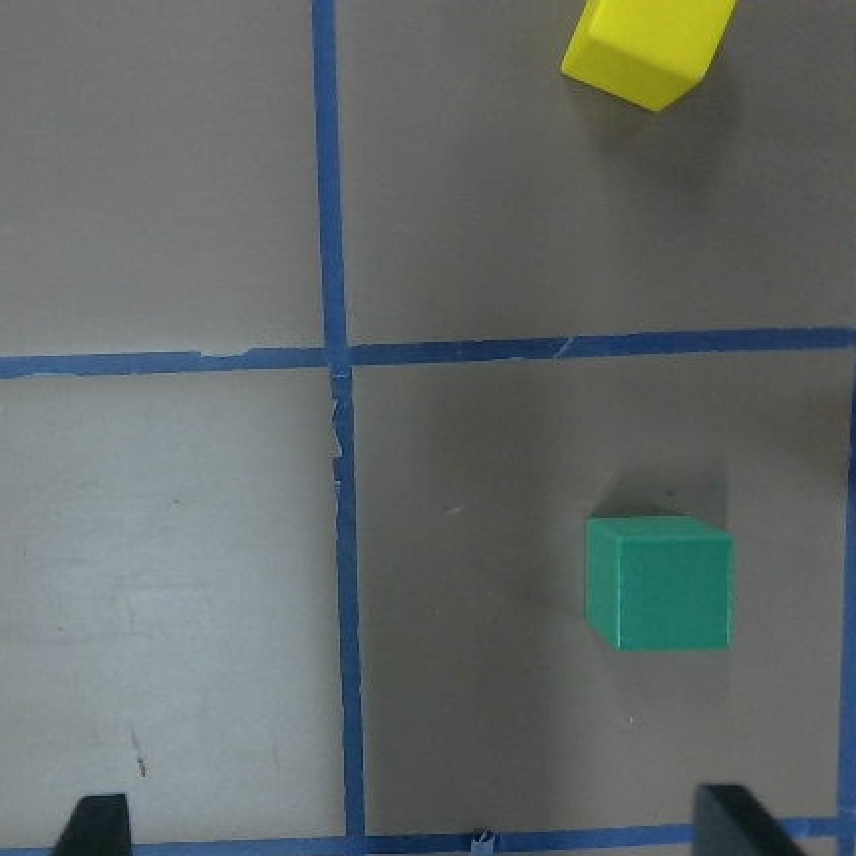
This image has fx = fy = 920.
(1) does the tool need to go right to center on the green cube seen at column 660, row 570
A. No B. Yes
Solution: B.
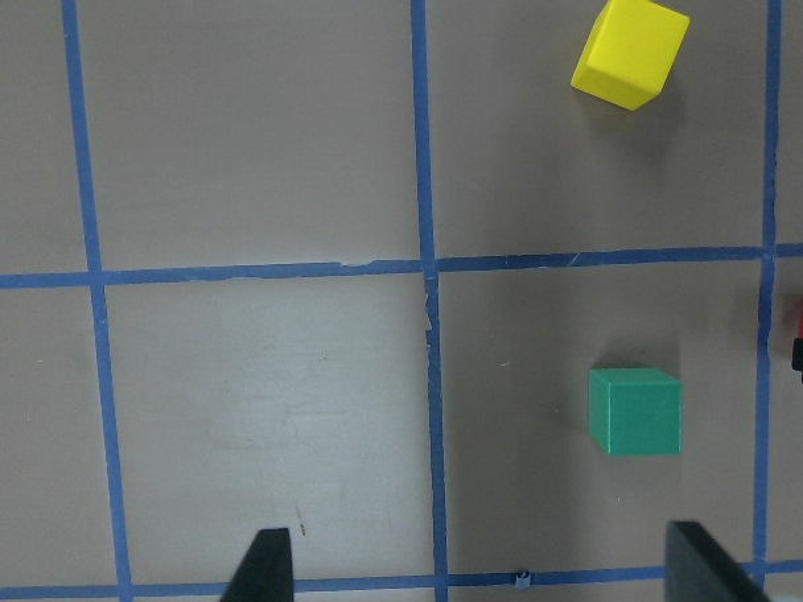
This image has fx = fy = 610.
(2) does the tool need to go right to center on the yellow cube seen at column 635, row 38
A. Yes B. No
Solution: A.
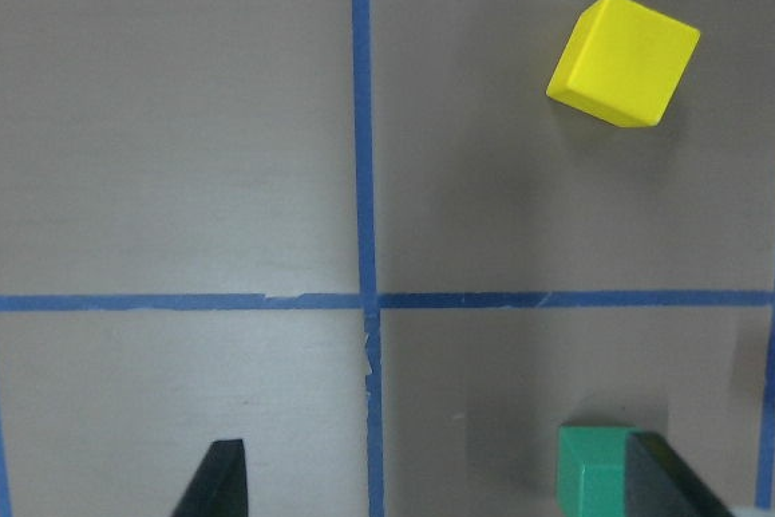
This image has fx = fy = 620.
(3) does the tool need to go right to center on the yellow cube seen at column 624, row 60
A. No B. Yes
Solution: B.
